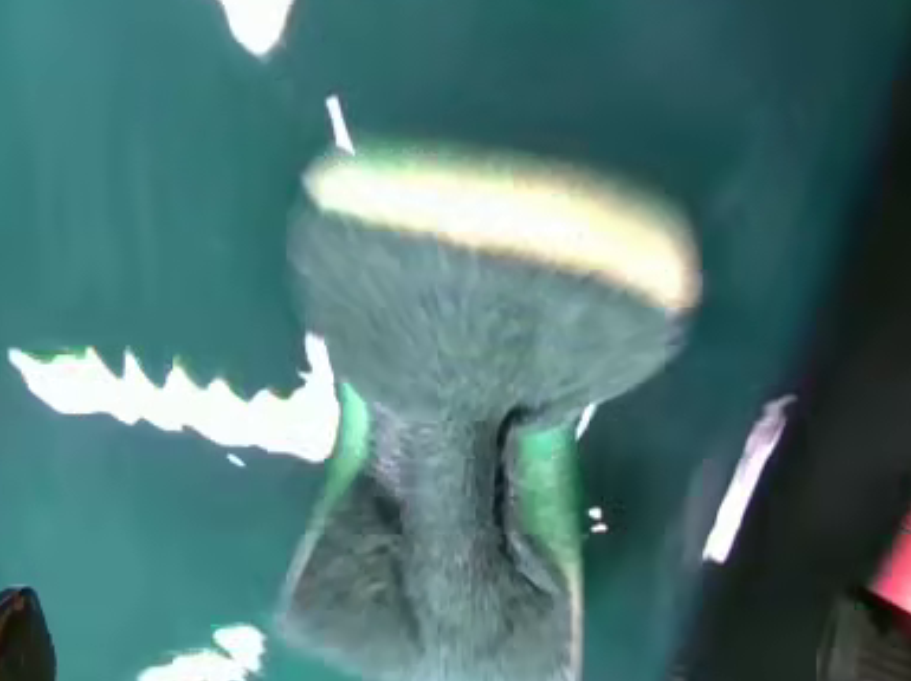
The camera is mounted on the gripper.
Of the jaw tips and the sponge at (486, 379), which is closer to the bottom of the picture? The jaw tips
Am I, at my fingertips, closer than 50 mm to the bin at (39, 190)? No
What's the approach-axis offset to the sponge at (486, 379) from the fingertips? About 20 mm
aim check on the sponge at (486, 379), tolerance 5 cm Yes
